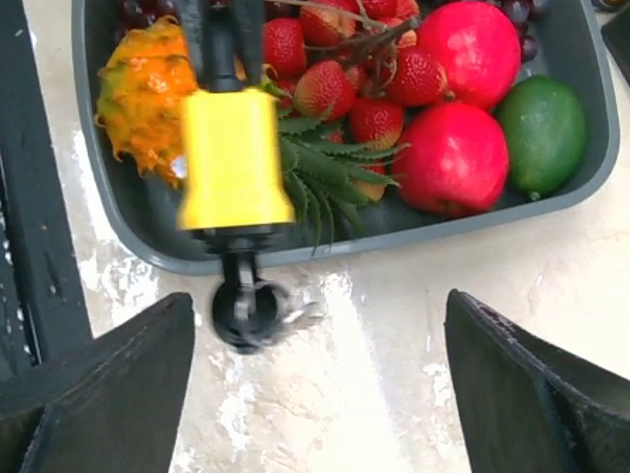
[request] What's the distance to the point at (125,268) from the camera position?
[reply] Seen from the camera, the point at (125,268) lies at a depth of 39.3cm.
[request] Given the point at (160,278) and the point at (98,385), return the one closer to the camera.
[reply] Of the two, the point at (160,278) and the point at (98,385), the one nearest the camera is the point at (98,385).
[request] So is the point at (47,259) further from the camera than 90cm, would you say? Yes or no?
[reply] no
